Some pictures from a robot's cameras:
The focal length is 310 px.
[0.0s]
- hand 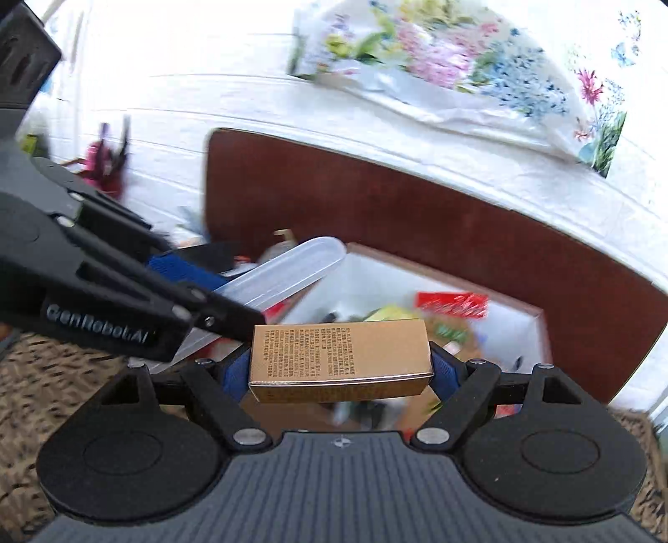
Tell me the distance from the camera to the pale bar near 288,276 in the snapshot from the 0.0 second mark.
16.9 centimetres.
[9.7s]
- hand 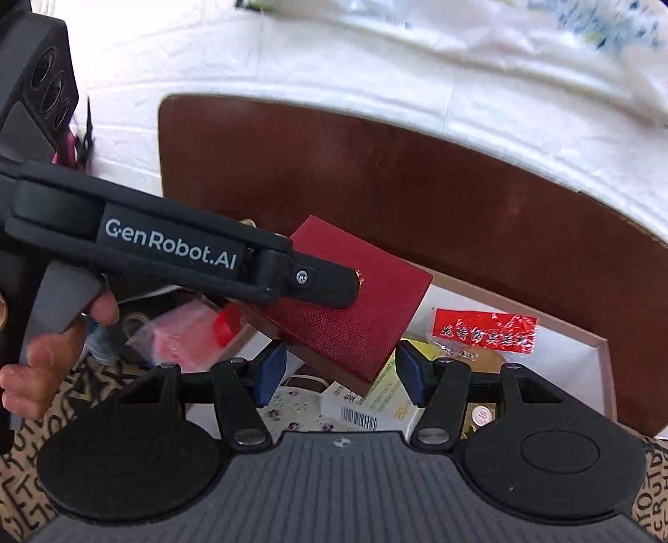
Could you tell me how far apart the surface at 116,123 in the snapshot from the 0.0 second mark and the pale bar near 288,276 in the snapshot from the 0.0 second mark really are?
77.2 centimetres.
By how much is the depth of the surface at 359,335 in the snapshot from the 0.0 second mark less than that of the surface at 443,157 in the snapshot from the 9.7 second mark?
11.0 centimetres.
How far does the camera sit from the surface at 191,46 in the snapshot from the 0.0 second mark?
42.9 centimetres.
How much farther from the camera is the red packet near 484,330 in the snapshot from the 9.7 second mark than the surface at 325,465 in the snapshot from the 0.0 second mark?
22.2 centimetres.
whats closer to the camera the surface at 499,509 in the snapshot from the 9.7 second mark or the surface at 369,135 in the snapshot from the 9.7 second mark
The surface at 499,509 in the snapshot from the 9.7 second mark.
